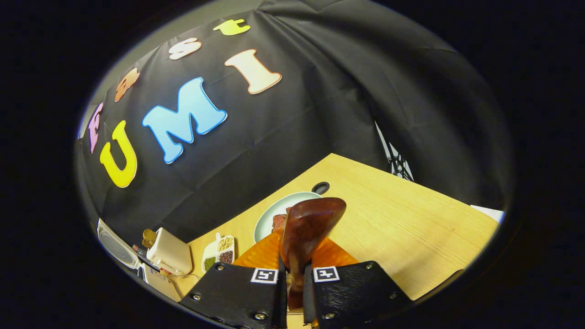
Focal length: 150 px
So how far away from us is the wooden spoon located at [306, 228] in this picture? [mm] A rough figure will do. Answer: 66 millimeters
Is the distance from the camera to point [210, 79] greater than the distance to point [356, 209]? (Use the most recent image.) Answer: yep
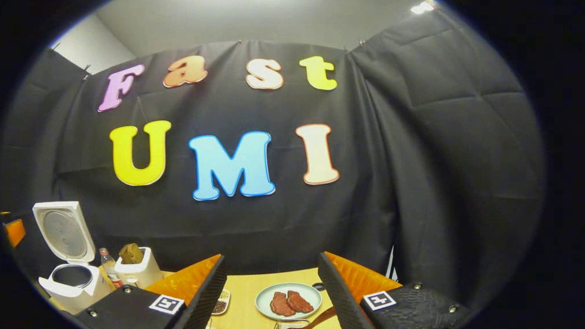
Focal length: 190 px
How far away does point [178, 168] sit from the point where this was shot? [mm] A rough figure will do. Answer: 662 millimeters
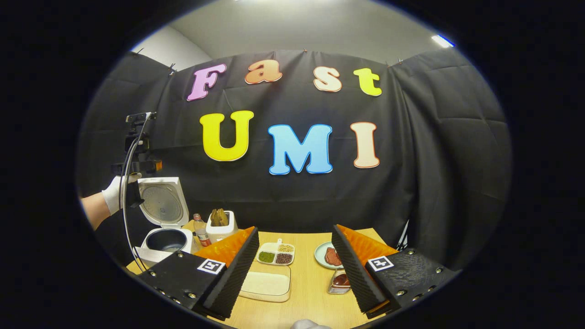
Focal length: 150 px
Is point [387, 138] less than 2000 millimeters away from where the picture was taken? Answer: yep
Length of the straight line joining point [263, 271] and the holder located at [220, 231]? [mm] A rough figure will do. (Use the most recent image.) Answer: 244 millimeters
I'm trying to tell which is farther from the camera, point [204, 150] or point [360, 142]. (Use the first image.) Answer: point [360, 142]
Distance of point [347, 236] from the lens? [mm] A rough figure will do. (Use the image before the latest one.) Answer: 794 millimeters
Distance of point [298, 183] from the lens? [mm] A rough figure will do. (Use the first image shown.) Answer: 491 millimeters
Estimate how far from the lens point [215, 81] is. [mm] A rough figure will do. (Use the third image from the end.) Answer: 463 millimeters
